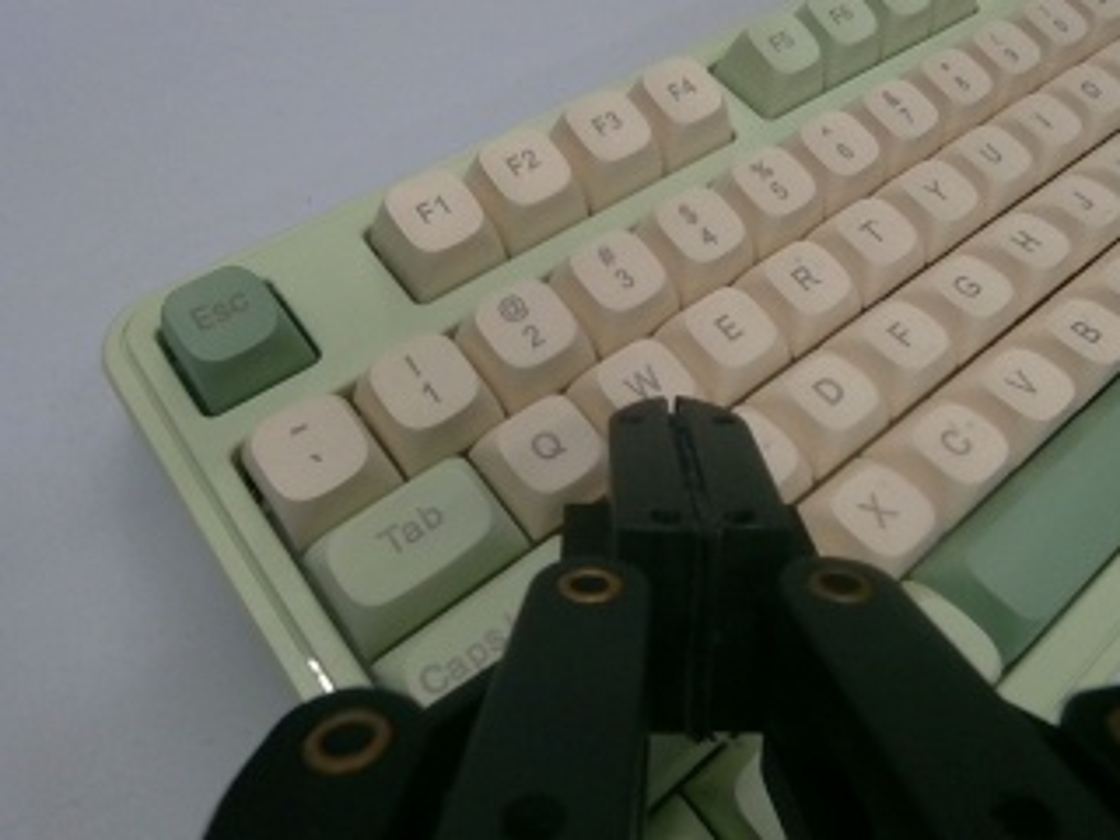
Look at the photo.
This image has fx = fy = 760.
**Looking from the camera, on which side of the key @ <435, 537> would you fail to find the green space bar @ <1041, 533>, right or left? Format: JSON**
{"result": "left"}

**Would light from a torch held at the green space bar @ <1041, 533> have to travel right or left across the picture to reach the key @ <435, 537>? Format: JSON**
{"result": "left"}

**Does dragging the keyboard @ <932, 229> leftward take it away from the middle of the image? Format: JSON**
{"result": "no"}

